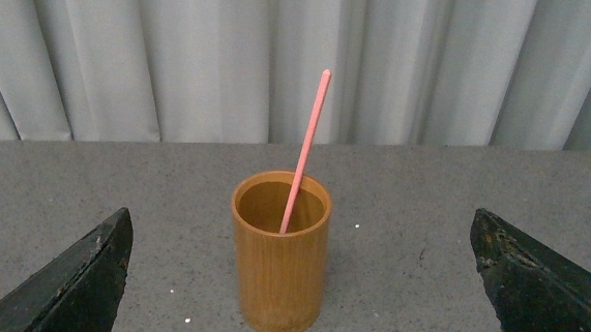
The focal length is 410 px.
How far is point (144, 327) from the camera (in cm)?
38.0
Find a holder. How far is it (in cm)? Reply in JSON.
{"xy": [283, 267], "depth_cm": 32.4}
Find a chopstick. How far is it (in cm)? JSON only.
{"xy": [305, 146], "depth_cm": 36.0}
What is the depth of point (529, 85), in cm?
64.8
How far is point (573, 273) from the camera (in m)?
0.075
